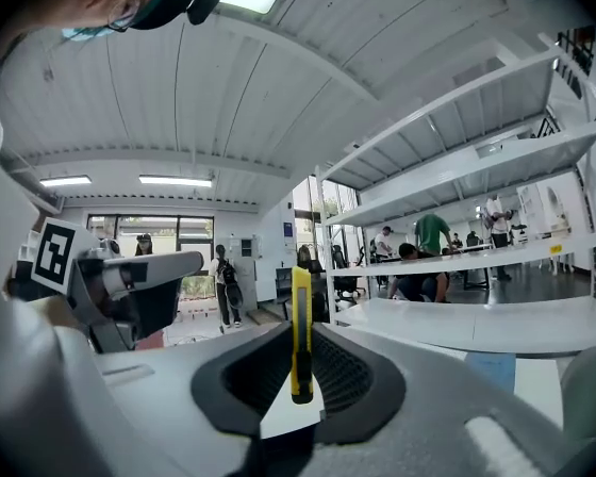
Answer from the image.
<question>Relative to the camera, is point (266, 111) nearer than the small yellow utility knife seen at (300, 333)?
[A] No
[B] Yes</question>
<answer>[A] No</answer>
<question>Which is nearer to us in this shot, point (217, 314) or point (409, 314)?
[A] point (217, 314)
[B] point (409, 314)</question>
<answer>[B] point (409, 314)</answer>
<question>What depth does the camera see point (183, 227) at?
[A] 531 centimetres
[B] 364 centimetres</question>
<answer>[B] 364 centimetres</answer>
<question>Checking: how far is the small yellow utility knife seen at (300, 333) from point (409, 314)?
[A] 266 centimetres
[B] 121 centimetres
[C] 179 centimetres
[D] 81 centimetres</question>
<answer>[B] 121 centimetres</answer>
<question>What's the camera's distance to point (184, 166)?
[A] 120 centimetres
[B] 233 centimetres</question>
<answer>[B] 233 centimetres</answer>
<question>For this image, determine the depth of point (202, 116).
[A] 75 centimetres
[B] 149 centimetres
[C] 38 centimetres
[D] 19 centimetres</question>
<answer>[B] 149 centimetres</answer>
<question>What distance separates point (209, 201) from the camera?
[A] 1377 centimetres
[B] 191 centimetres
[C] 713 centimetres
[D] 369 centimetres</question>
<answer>[D] 369 centimetres</answer>
